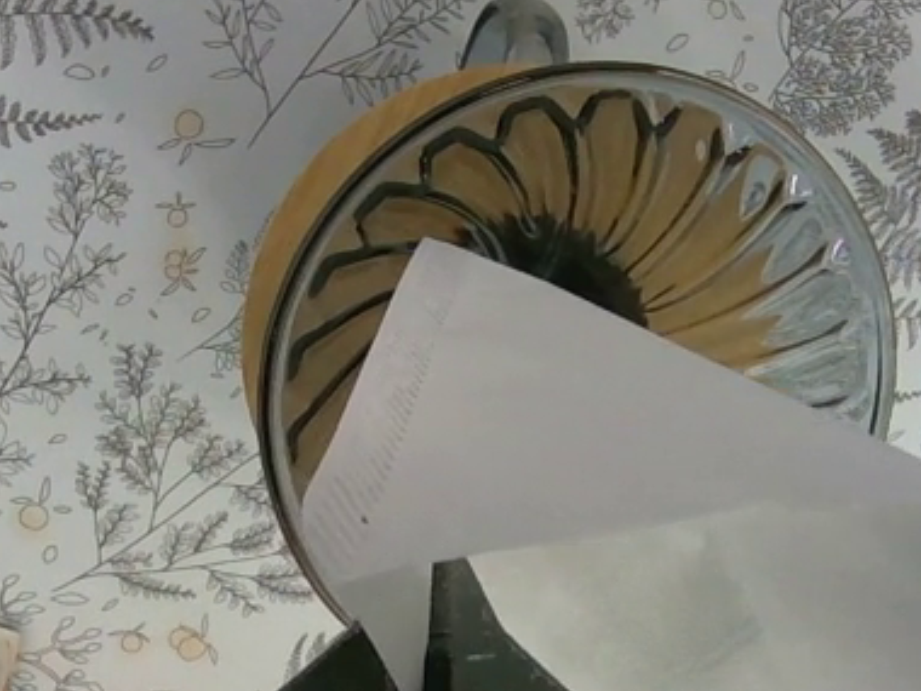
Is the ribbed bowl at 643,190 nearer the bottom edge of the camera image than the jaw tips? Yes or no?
No
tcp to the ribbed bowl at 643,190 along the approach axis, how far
Approximately 0.058 metres
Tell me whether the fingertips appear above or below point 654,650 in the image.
Above
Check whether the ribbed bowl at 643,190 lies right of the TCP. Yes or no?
Yes
